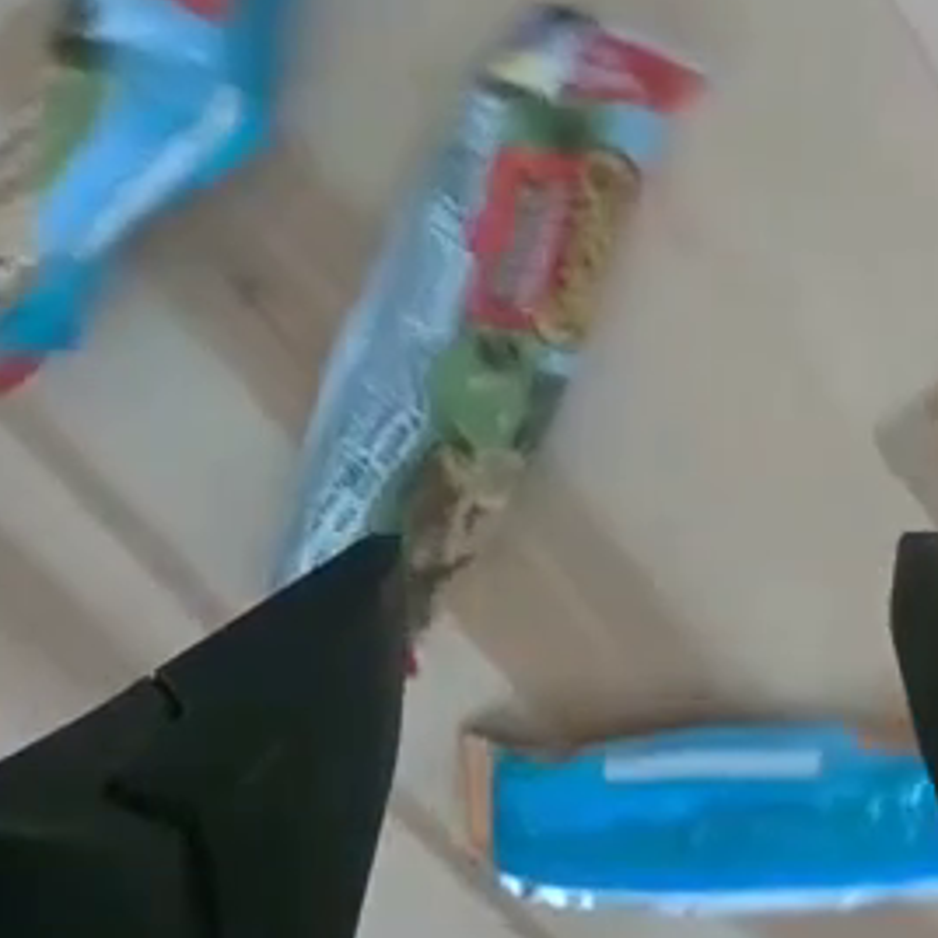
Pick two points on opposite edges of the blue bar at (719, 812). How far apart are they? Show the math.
Actual size ≈ 3.6 cm
Endpoints: (719, 726), (719, 911)
Size in the image = 911 - 726 = 185 px
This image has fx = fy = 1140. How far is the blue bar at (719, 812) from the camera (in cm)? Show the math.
Distance = focal length · actual size / size in the image = 1140 · 3.6 / 185 = 22.2 cm
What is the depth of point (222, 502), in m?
0.223
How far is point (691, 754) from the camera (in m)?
0.230
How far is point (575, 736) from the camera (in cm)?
24.0
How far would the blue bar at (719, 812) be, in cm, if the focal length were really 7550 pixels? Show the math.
Distance = focal length · actual size / size in the image = 7550 · 3.6 / 185 = 146.9 cm
